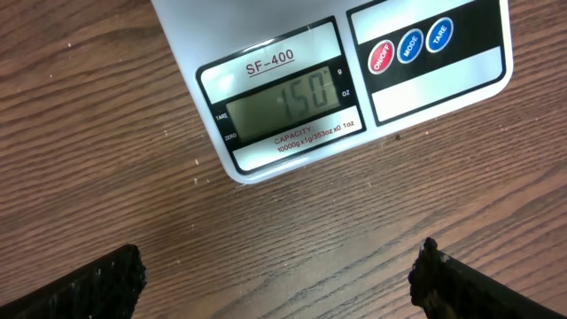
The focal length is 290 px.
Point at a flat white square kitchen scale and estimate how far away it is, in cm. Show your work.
Position in the image: (292, 97)
Endpoints: (190, 91), (498, 91)
Size in pixels = 498 - 190 = 308 px
Actual size ~ 15.2 cm
Depth = focal length * actual size / size in pixels = 290 * 15.2 / 308 = 14.3 cm
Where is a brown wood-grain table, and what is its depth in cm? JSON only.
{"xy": [107, 133], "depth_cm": 15.6}
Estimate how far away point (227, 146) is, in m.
0.142
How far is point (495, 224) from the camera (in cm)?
17.3
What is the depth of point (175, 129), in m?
0.157
